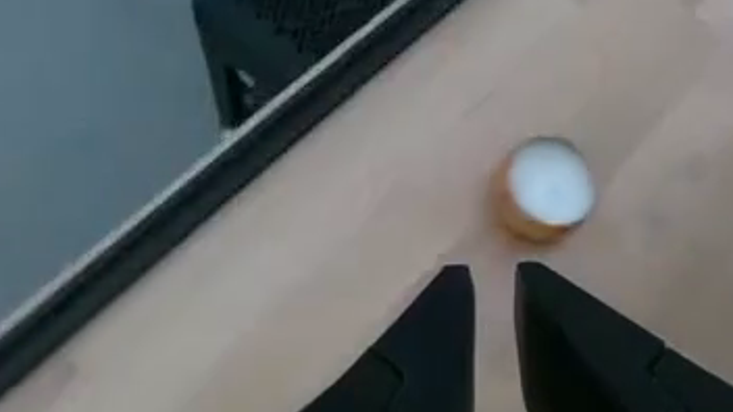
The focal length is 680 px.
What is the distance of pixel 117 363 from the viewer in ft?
1.225

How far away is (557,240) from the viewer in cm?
42.3

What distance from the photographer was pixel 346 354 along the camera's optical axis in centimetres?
38.8

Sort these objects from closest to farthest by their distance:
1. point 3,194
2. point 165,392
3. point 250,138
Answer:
point 165,392
point 250,138
point 3,194

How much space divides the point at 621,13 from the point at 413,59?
168mm

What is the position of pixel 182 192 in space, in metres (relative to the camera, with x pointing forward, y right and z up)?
(0.387, -0.102, 0.008)

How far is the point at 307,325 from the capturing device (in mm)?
391

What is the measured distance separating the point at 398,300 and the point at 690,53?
291mm

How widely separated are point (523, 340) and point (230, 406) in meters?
0.303

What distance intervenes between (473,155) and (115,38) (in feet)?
3.701

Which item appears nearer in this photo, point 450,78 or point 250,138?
point 250,138

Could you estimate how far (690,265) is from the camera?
42.7 cm

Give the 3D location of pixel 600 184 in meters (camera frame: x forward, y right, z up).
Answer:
(0.438, 0.156, 0.015)

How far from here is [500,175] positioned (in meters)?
0.404

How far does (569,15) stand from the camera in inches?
18.74

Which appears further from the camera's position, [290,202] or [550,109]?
[550,109]

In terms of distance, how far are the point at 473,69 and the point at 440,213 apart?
4.19 inches

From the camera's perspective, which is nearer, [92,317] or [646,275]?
[92,317]

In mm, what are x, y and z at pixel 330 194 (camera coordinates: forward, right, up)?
(415, -21, 8)

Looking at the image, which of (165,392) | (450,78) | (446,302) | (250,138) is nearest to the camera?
(446,302)

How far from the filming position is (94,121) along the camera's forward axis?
130.4 centimetres

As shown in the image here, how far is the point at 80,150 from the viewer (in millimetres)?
1284

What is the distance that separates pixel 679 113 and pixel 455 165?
0.174 meters
